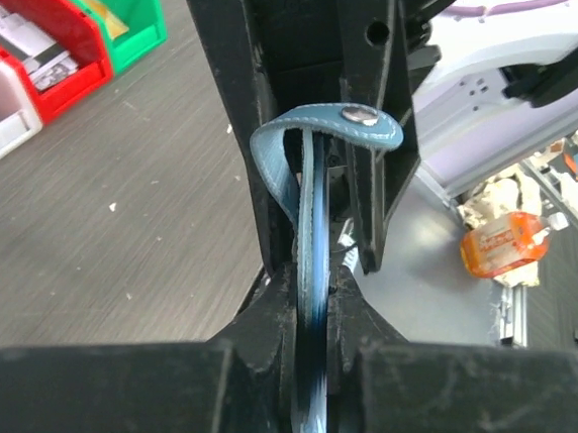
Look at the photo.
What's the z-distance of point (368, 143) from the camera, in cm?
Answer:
approximately 11.1 cm
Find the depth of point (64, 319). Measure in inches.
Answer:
approximately 17.1 in
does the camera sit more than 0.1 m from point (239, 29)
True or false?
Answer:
true
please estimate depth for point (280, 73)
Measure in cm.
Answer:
approximately 17.3 cm
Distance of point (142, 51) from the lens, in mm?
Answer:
approximately 597 mm
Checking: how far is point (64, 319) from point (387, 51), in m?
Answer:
approximately 0.414 m
